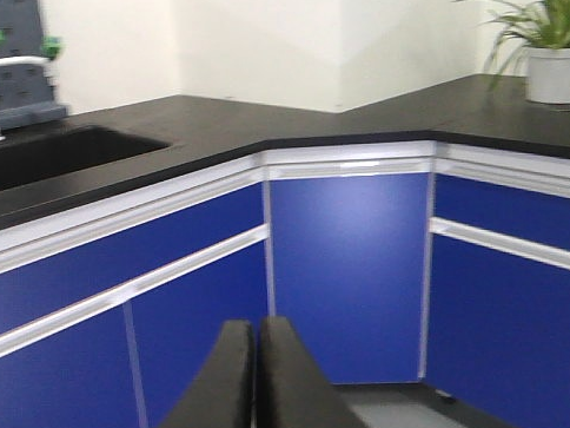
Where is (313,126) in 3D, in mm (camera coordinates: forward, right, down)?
(1401, 69, -209)

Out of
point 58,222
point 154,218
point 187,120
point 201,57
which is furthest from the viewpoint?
point 201,57

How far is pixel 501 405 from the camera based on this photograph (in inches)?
56.31

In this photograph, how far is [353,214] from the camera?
4.593 ft

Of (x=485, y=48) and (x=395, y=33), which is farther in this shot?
(x=485, y=48)

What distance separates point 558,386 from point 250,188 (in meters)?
0.80

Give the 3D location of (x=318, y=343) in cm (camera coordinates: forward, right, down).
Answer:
(154.0, 8.8, 34.1)

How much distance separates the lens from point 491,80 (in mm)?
1811

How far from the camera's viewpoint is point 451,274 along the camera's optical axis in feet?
4.64

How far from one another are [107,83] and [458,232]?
114.2 cm

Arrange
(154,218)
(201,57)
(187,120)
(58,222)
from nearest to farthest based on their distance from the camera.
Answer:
(58,222) → (154,218) → (187,120) → (201,57)

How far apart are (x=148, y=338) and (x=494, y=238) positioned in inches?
30.69

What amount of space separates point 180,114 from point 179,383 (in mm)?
740

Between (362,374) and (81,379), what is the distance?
2.497 feet

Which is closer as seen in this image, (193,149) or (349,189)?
(193,149)

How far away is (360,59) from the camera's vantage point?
1.53 metres

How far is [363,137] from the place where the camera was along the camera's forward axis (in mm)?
1314

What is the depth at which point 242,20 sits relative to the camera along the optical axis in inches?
66.03

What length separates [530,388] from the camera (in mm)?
1358

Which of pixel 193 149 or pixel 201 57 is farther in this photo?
pixel 201 57

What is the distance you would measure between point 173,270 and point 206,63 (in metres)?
0.86

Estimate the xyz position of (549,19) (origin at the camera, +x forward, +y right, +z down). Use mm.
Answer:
(1424, 624, -461)

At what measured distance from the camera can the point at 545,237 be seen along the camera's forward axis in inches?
48.21
